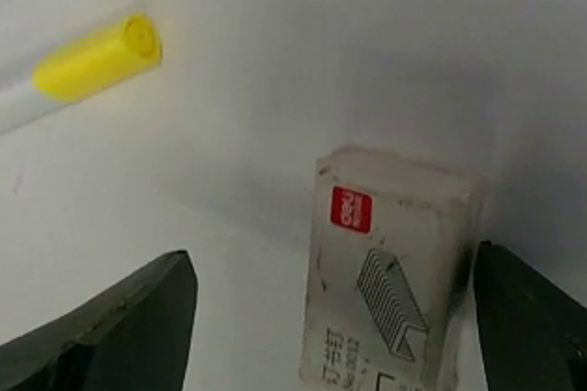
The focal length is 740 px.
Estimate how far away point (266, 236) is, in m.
0.175
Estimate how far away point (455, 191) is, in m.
0.139
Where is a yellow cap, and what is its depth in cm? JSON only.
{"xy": [114, 53], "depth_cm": 16.5}
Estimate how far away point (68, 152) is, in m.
0.192
